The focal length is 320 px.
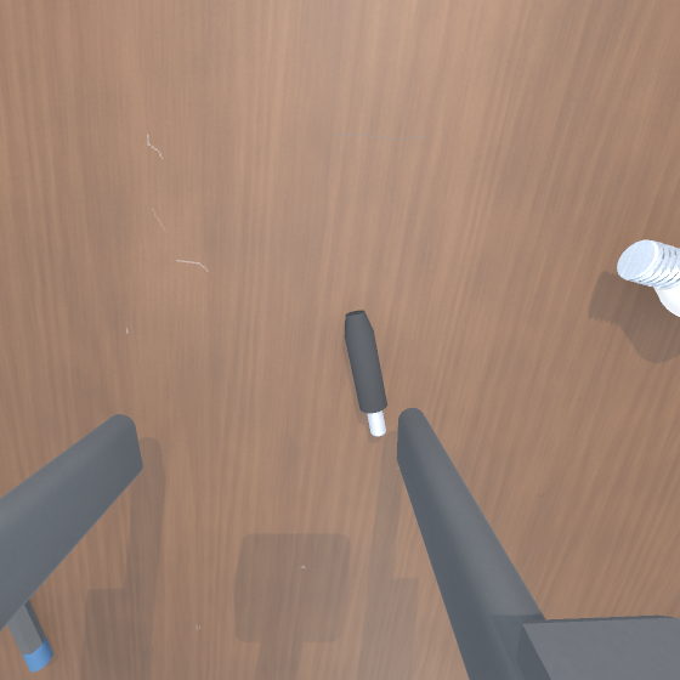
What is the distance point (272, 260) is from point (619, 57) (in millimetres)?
115

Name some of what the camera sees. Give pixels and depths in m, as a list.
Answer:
- plug (366,369): 0.104 m

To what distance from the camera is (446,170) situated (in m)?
0.098

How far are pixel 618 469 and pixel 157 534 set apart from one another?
0.187m

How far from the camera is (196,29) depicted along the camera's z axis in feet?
0.286

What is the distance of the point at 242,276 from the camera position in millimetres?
105

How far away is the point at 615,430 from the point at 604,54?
12.3 cm

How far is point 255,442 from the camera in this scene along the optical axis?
0.121 m

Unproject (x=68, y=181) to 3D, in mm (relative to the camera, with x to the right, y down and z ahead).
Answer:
(-81, -47, 96)

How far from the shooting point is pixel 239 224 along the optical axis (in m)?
0.100

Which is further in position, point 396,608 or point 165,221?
point 396,608

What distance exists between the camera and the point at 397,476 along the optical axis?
0.127 m

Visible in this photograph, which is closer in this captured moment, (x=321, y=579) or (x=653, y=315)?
(x=653, y=315)

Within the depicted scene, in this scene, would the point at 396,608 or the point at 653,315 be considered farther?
the point at 396,608

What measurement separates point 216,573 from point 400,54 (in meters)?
0.197

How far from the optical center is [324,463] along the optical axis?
4.89 inches

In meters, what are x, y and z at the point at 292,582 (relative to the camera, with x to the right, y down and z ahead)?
(-0.021, 0.105, 0.140)

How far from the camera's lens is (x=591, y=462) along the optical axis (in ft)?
0.416
